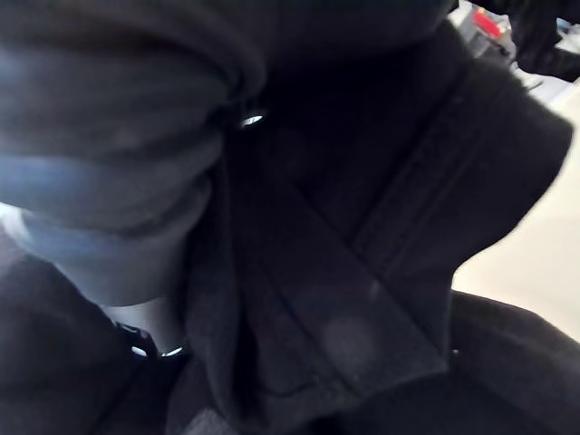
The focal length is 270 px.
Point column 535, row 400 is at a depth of 8.3 cm.
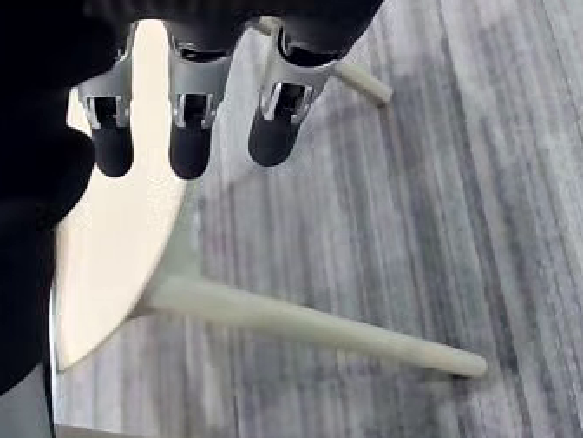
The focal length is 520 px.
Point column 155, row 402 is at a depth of 86.1 cm.
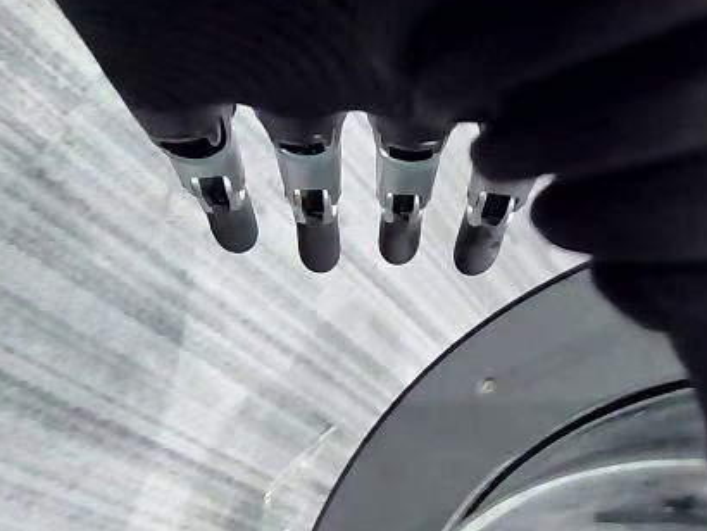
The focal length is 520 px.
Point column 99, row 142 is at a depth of 42.7 cm.
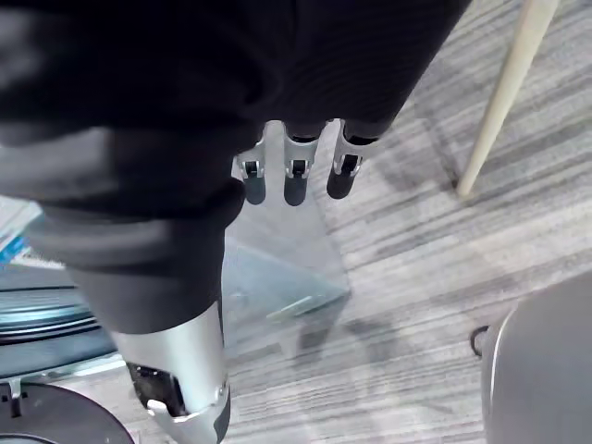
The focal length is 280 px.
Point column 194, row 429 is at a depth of 8.8 cm.
